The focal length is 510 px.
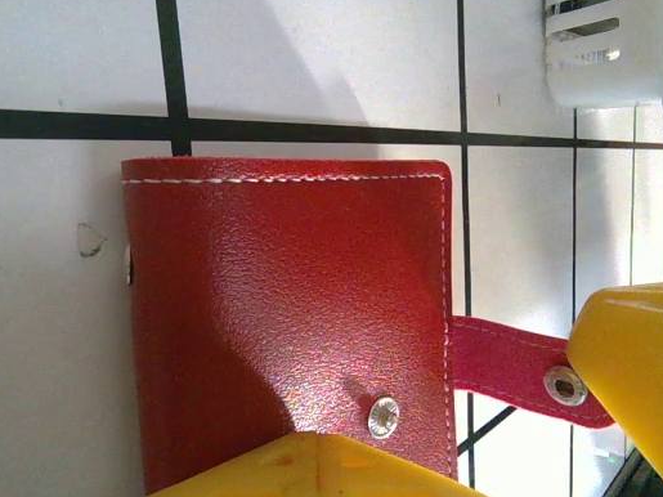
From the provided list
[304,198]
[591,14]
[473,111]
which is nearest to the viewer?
[304,198]

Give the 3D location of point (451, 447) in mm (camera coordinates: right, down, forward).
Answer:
(28, 47, 120)

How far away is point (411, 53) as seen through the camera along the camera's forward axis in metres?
0.139

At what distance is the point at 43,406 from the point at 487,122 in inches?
5.96

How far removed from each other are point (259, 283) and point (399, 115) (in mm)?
73

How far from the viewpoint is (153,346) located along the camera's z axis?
7.3 centimetres

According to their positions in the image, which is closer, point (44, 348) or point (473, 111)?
point (44, 348)

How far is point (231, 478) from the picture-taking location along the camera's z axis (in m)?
0.071

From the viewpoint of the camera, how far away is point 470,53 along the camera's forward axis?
0.532ft

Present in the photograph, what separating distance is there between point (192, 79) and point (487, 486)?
171mm

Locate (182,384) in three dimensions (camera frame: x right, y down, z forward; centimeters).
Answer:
(-2.2, 2.0, 7.4)

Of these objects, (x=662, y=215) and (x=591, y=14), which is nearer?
(x=591, y=14)

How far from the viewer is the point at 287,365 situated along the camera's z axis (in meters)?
0.087

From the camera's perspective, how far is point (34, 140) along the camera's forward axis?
71 millimetres

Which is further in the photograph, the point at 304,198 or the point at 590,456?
the point at 590,456

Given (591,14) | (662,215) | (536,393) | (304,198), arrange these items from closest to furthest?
(304,198), (536,393), (591,14), (662,215)

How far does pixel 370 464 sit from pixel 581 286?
8.12 inches

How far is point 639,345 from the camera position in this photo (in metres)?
0.096

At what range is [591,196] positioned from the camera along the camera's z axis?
25.3 cm

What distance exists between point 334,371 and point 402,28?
9.2 cm

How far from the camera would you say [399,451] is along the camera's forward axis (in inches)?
4.22

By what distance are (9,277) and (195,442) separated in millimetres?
36

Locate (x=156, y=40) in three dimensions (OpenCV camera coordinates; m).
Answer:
(-0.029, -0.035, 0.085)
